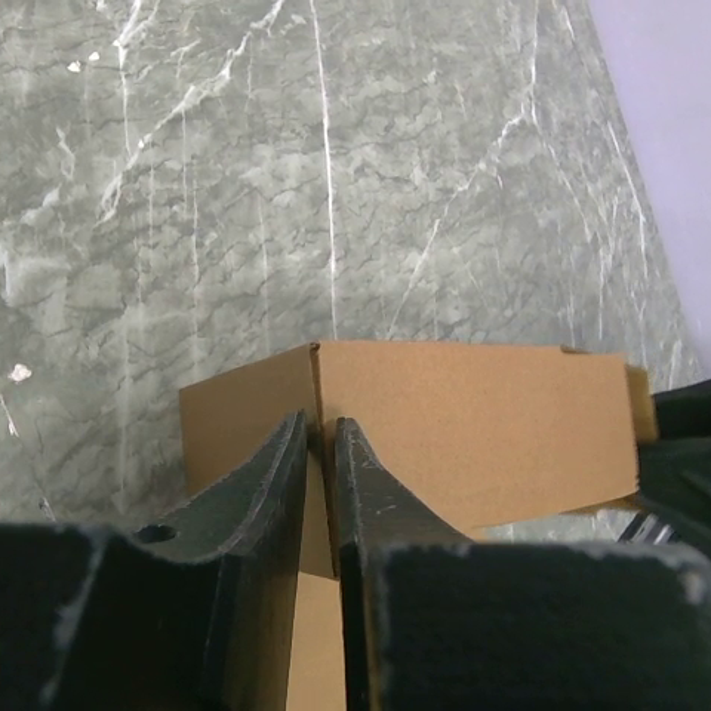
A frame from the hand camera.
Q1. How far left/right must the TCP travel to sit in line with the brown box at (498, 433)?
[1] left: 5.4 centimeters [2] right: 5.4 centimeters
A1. 2

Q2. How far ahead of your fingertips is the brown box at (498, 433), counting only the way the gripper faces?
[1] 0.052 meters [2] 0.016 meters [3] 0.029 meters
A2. 2

